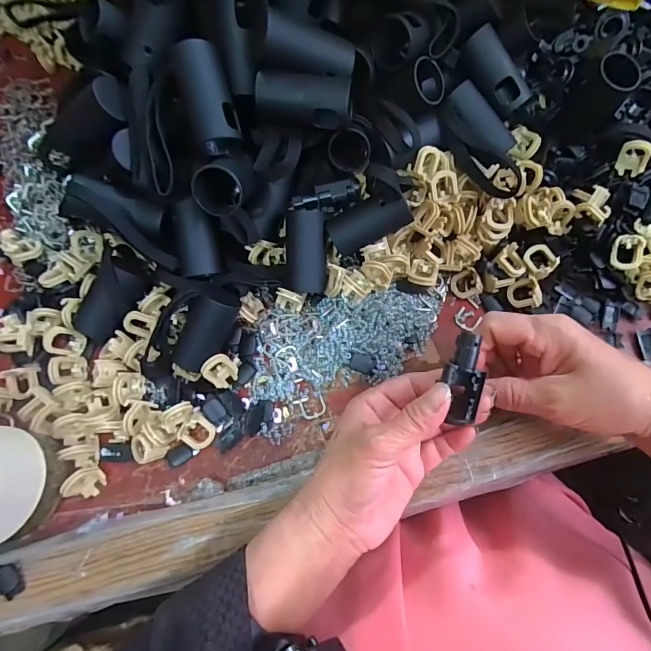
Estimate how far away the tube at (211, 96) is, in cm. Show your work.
Edges: (187, 39), (224, 155)
Actual size ≈ 8.0 cm
Size in pixels = sqrt((224 - 187)^2 + (155 - 39)^2) = 122 px
Focal length ≈ 400 px
Depth = focal length * actual size / size in pixels = 400 * 8.0 / 122 = 26.2 cm
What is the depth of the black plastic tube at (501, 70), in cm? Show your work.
Edges: (471, 35), (515, 110)
Actual size ≈ 6.5 cm
Size in pixels = sqrt((515 - 471)^2 + (110 - 35)^2) = 87 px
Depth = focal length * actual size / size in pixels = 400 * 6.5 / 87 = 29.9 cm
